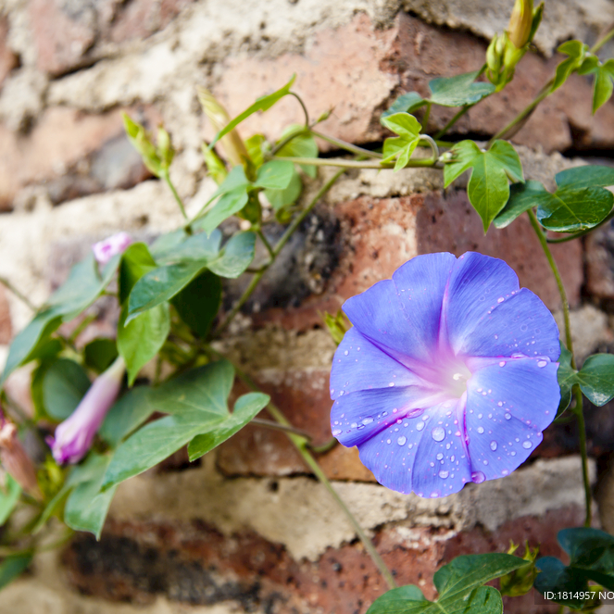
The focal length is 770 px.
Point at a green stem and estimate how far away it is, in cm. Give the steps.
Pixel: (573, 366)
Endpoints: (530, 208), (587, 525)
Apparent size = √((587 - 530)² + (525 - 208)²) = 322 px
Physical size ≈ 10.8 cm
Depth = focal length · physical size / apparent size = 770 · 10.8 / 322 = 25.8 cm
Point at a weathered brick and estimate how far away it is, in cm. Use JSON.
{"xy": [441, 51], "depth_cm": 28.9}
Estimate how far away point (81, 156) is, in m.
0.38
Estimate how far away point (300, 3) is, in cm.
30.2
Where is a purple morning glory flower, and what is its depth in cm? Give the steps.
Pixel: (444, 374)
Endpoints: (385, 484), (505, 264)
Apparent size = √((505 - 385)² + (484 - 264)²) = 251 px
Physical size ≈ 7.2 cm
Depth = focal length · physical size / apparent size = 770 · 7.2 / 251 = 22.1 cm
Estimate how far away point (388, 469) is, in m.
0.22
